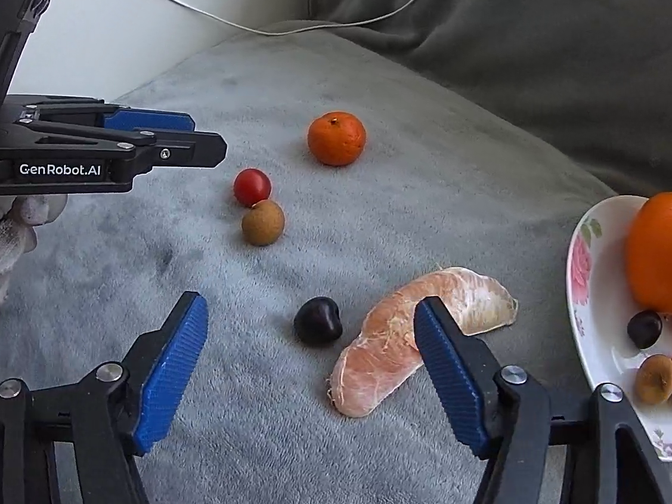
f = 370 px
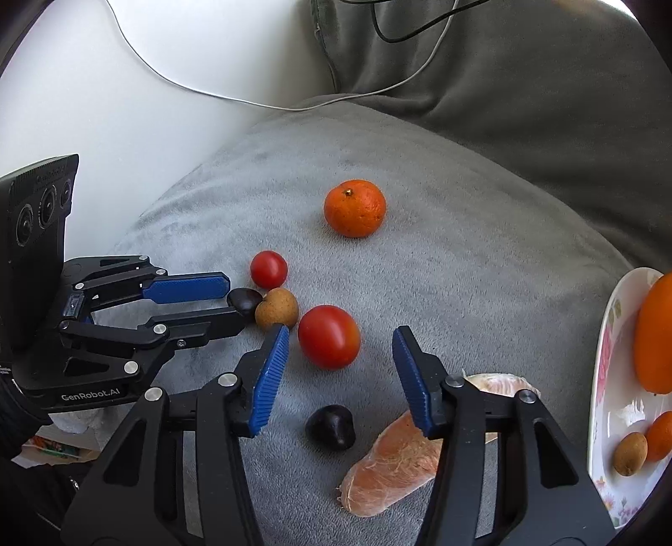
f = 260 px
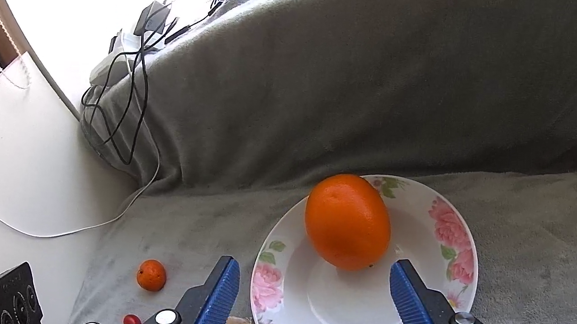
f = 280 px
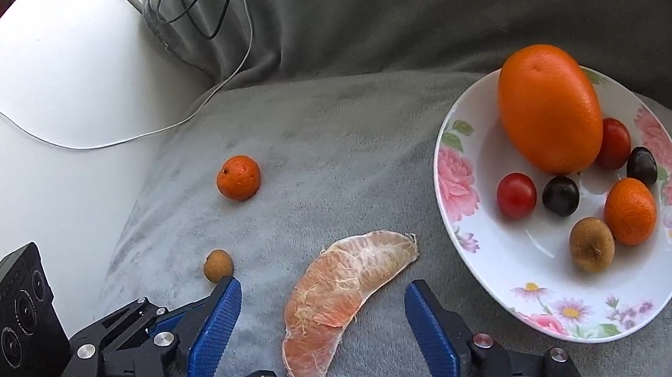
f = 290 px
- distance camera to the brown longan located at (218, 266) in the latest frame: 21.6cm.
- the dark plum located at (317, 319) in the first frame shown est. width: 2.4cm.
